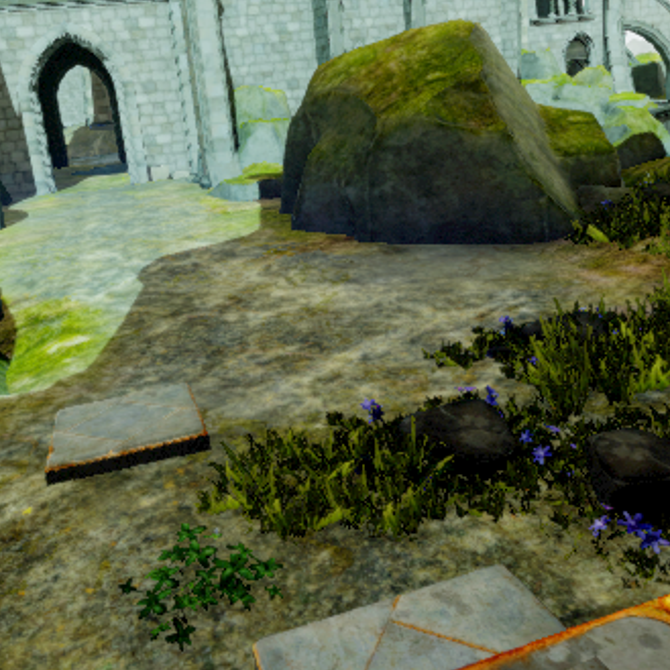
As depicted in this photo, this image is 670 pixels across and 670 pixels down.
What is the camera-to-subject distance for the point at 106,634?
2940 mm

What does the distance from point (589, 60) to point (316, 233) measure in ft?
83.2

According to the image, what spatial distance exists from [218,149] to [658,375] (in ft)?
48.8

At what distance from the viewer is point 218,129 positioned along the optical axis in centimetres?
1689

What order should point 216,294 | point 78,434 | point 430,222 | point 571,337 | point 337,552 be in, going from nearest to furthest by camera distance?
point 337,552 < point 78,434 < point 571,337 < point 216,294 < point 430,222

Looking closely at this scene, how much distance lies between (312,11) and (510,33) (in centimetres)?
747

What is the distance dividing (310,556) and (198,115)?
16.6m

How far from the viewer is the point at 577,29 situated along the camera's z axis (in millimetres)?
29355

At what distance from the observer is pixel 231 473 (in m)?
3.71

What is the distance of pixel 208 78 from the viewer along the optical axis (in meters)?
16.4

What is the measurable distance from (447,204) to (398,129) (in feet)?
4.86

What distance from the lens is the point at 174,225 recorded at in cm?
1285

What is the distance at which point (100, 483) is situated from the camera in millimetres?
4018

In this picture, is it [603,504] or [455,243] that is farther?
[455,243]

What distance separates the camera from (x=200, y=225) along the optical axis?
1261 cm

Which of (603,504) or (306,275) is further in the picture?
(306,275)

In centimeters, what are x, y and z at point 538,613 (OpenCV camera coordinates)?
(75, 102, 267)

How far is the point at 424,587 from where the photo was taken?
286 centimetres

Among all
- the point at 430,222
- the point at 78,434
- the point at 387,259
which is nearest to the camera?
the point at 78,434

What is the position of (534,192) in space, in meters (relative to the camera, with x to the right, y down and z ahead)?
(2.79, -2.05, 9.25)

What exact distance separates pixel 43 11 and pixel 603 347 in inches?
770

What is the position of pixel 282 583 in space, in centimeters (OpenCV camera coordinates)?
(-26, 112, 316)

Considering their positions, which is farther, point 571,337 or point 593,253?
point 593,253
